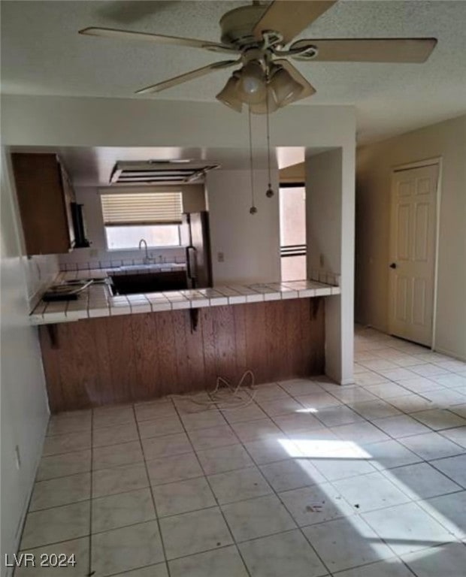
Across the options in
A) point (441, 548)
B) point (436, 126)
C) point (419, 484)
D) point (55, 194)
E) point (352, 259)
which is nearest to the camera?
point (441, 548)

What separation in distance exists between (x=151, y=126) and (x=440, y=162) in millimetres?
2988

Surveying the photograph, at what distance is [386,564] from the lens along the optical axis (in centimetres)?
179

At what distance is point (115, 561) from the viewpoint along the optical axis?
1.88 metres

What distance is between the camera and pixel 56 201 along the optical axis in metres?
3.01

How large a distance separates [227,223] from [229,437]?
2760 mm

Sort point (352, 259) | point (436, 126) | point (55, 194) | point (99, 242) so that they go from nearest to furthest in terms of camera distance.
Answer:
point (55, 194) → point (352, 259) → point (436, 126) → point (99, 242)

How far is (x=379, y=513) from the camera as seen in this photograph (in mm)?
2098

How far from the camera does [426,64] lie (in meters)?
2.48

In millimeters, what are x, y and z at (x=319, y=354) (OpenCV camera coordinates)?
(837, 639, 4004)

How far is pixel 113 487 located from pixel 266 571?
1045mm

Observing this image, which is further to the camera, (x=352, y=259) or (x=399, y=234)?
(x=399, y=234)

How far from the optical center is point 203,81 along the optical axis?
2.58 metres

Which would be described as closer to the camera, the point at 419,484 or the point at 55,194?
the point at 419,484

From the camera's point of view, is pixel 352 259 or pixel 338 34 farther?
pixel 352 259

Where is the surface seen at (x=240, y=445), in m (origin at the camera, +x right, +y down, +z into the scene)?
(0.05, 1.07, 2.80)

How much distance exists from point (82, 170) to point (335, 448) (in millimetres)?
3509

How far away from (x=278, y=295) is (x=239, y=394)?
95 cm

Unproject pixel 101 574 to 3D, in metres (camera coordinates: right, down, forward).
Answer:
(-0.58, 1.26, 1.81)

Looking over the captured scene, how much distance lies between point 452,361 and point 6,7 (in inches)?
175

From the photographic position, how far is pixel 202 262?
16.9 feet

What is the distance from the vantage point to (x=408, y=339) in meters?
4.93

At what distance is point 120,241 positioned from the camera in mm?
6211
